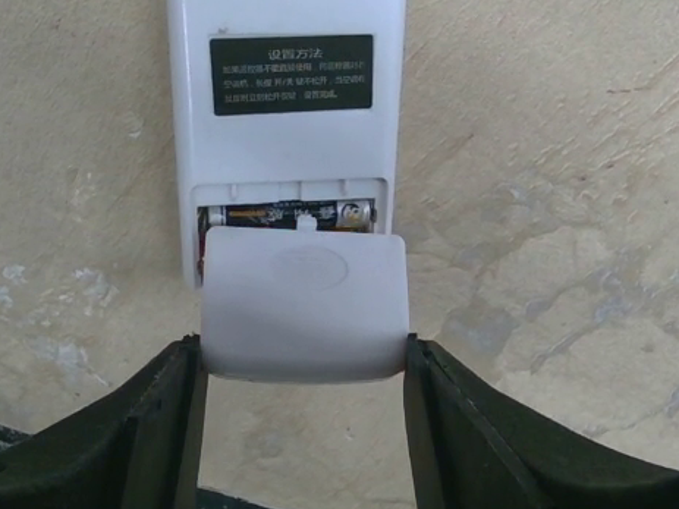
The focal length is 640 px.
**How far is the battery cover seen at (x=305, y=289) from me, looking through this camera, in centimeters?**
14.7 cm

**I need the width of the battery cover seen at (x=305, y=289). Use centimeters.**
4.7 cm

